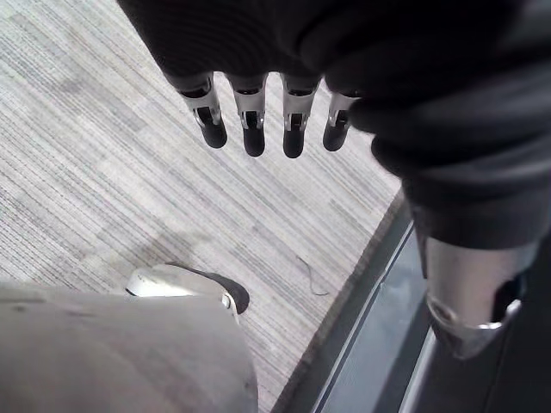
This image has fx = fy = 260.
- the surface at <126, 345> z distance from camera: 0.106 metres
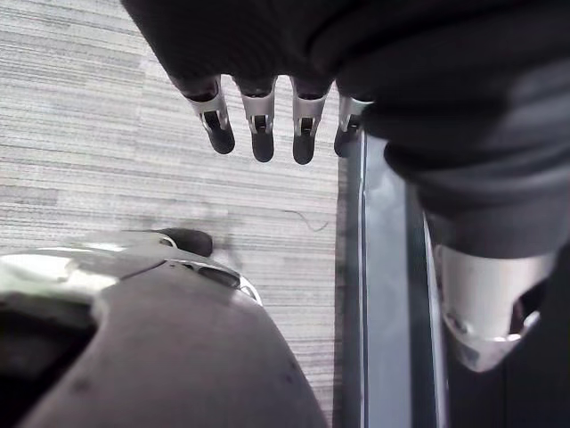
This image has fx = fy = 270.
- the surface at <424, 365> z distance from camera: 0.525 metres
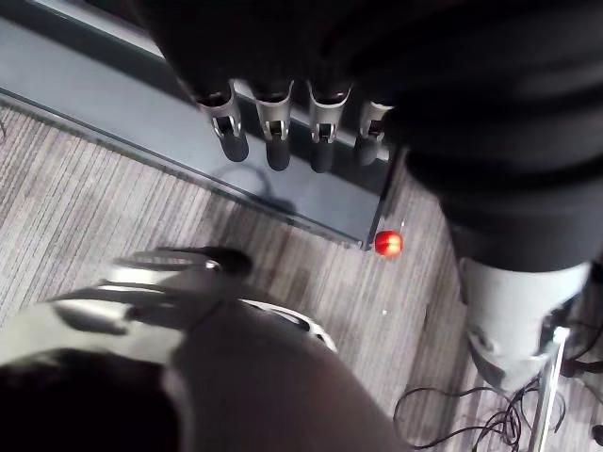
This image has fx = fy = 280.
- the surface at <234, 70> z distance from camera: 0.082 metres
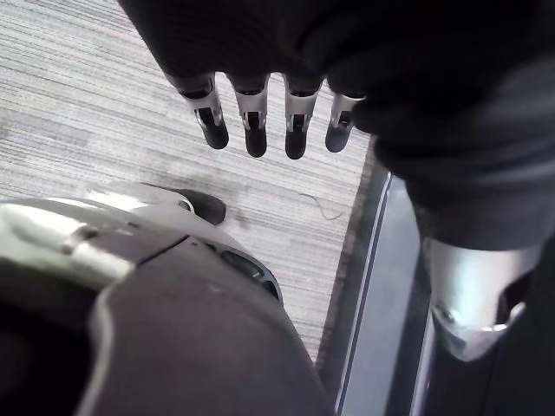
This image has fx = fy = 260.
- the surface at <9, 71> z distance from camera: 0.490 metres
